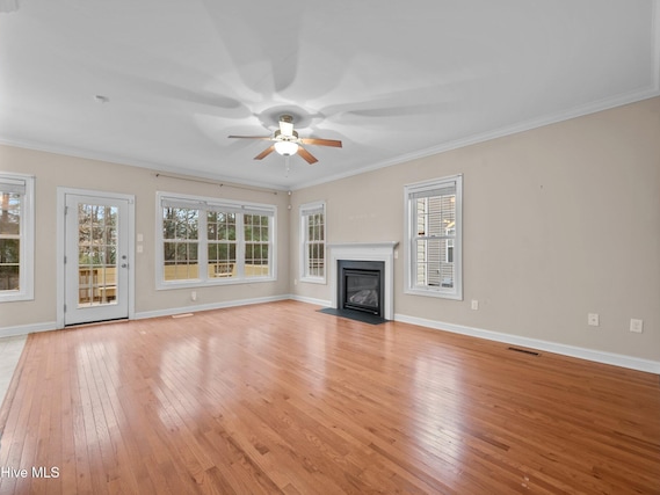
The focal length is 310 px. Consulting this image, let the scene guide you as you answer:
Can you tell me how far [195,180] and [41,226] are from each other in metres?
2.40

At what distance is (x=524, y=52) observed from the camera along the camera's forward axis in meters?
2.50

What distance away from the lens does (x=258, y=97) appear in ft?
10.3

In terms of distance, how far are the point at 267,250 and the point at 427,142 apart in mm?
4226

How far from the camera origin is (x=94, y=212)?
4937 millimetres

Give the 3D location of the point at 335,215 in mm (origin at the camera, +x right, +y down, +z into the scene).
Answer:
(114, -656, 6374)

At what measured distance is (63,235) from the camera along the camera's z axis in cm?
464

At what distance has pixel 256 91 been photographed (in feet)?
9.85

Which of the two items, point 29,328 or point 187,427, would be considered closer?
point 187,427

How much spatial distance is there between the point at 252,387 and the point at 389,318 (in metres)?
3.05

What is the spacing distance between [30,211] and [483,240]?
20.6 feet

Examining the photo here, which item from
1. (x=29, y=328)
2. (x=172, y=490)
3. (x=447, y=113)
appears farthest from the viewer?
(x=29, y=328)

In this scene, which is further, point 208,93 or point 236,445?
point 208,93

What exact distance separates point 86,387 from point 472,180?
4861mm

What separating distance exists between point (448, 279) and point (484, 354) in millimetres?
1298

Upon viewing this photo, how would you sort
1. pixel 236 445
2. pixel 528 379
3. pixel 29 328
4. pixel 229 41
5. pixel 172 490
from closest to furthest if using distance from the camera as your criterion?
pixel 172 490 → pixel 236 445 → pixel 229 41 → pixel 528 379 → pixel 29 328

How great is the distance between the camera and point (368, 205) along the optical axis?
5.75 meters

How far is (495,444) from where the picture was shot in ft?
6.32

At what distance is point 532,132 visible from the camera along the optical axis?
3798 mm

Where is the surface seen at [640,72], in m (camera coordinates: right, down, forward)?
(2.68, -1.51, 2.76)

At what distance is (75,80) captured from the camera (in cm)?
280

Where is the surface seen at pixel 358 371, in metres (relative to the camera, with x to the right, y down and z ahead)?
(0.28, 1.21, 3.06)

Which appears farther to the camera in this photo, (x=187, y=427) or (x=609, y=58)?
(x=609, y=58)
